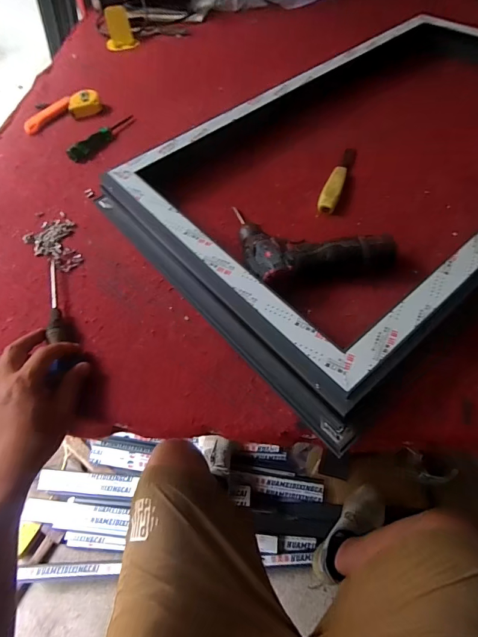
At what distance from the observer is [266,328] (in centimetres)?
42.6

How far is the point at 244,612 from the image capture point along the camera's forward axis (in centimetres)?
48.9

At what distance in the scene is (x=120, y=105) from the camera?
84.6 cm

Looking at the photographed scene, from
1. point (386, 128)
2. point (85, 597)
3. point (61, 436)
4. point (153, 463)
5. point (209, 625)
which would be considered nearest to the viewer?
point (61, 436)

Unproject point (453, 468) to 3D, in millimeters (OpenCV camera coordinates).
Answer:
(627, 438, 1049)

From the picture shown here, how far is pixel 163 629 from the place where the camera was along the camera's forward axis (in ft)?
1.539

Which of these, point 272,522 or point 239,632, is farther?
point 272,522

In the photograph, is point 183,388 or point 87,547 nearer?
point 183,388

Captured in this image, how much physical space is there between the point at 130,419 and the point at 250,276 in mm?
230

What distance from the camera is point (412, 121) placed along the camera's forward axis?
2.372 feet

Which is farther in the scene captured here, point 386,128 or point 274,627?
point 386,128

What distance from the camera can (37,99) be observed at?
0.882 meters

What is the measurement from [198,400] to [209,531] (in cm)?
23.8

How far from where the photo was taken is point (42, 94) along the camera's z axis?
887mm

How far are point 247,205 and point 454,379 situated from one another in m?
0.410

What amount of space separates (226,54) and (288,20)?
0.317 m

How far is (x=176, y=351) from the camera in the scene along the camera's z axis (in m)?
0.476

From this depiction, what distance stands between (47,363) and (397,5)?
142.9cm

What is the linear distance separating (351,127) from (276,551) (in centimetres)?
108.3

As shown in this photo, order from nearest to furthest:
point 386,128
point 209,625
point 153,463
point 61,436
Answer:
point 61,436 → point 209,625 → point 153,463 → point 386,128

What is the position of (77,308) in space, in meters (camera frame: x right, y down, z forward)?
(-0.236, -0.015, 0.525)

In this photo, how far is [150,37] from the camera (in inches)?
42.99

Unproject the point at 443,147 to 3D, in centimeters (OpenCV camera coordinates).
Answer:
(39.2, -32.6, 68.5)
